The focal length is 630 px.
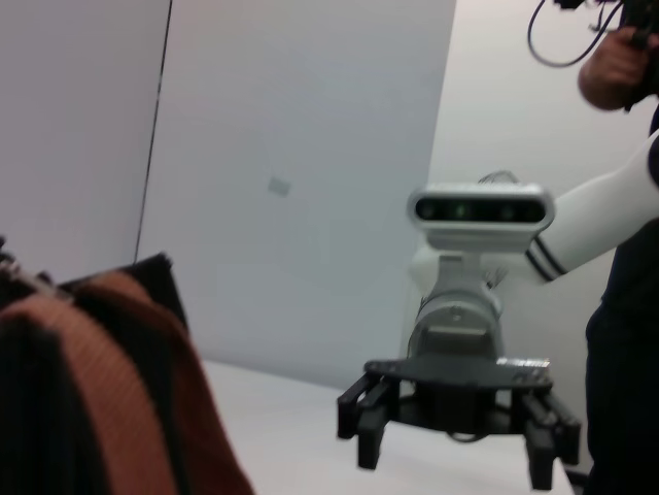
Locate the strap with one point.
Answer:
(112,413)

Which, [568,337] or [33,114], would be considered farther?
[568,337]

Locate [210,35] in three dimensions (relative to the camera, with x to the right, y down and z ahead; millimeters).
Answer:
(-158, -302, 889)

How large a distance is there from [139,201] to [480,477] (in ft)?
1.934

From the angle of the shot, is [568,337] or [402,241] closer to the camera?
[402,241]

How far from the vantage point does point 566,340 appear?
1.941 metres

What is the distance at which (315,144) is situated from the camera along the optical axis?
875mm

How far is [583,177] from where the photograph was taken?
6.201 feet

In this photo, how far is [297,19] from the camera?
860mm

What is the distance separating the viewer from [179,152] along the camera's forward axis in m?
0.917

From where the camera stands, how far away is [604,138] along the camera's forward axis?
186.7 centimetres

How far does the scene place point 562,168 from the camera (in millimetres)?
1898

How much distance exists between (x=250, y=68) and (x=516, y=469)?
0.612 metres

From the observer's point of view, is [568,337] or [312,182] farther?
[568,337]

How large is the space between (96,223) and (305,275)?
0.943ft

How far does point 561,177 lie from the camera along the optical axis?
1.903 metres

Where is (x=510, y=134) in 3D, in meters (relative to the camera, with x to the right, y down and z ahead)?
(0.569, -0.351, 1.913)
